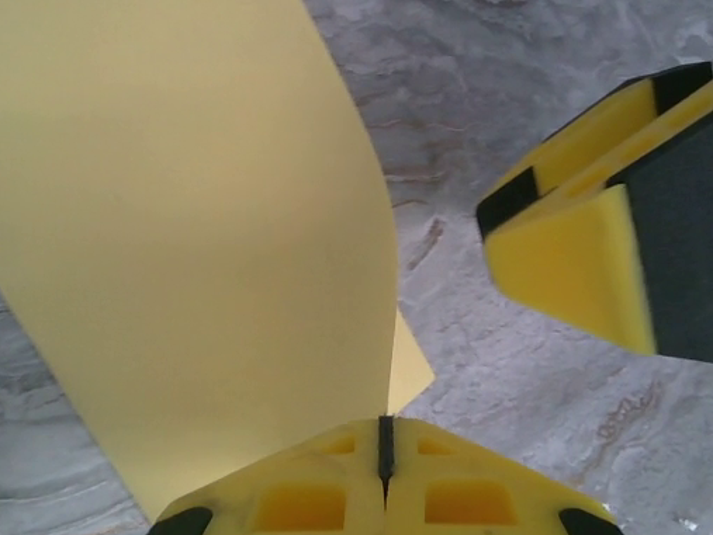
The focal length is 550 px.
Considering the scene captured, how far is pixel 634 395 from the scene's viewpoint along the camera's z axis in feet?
0.812

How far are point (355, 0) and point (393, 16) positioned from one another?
16 millimetres

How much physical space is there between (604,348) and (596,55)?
5.70 inches

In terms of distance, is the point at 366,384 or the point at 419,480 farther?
the point at 366,384

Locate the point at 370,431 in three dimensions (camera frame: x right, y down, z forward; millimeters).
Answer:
(2, 25, 84)

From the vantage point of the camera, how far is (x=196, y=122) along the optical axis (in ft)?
0.531

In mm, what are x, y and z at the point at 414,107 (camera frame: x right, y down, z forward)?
(22, -60, 203)

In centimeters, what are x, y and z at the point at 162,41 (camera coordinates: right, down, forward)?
(-5.7, -6.6, 16.0)

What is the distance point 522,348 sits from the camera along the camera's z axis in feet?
0.708

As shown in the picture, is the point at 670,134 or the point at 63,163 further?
the point at 63,163

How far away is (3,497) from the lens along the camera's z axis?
0.426 feet

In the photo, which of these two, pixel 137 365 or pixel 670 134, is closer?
pixel 670 134

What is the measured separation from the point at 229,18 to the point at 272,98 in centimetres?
2.8

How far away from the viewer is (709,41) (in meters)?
0.328

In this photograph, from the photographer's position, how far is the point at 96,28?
15.1 centimetres

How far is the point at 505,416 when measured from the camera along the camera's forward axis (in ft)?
0.681

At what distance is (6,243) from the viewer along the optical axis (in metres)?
0.135

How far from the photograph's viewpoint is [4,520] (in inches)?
5.10

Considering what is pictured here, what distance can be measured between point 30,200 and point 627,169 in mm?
138

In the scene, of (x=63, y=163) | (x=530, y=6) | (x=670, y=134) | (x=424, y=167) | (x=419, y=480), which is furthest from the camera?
(x=530, y=6)

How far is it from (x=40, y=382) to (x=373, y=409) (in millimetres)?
94

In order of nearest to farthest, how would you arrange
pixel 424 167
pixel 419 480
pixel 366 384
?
pixel 419 480
pixel 366 384
pixel 424 167

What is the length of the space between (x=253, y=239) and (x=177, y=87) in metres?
0.049
